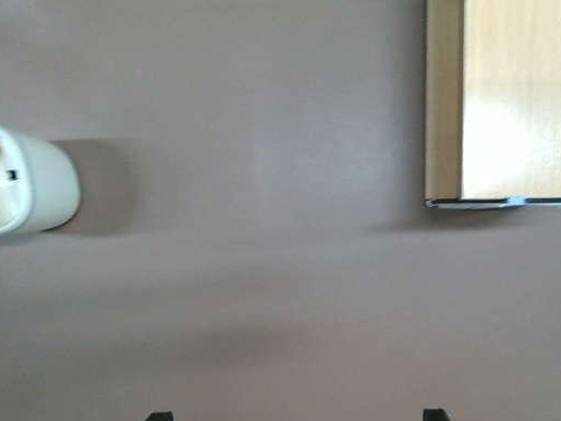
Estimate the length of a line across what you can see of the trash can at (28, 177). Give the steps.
Actual size ≈ 11.6 cm
Endpoints: (28, 136), (28, 231)
Apparent size = 231 - 136 = 95 px
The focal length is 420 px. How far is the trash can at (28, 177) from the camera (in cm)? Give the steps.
Distance = focal length * actual size / apparent size = 420 * 11.6 / 95 = 51.3 cm
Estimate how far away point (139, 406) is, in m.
0.664
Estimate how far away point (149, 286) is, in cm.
63.9
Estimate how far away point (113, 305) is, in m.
0.640
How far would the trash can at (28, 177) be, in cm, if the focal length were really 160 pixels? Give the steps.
Distance = focal length * actual size / apparent size = 160 * 11.6 / 95 = 19.5 cm
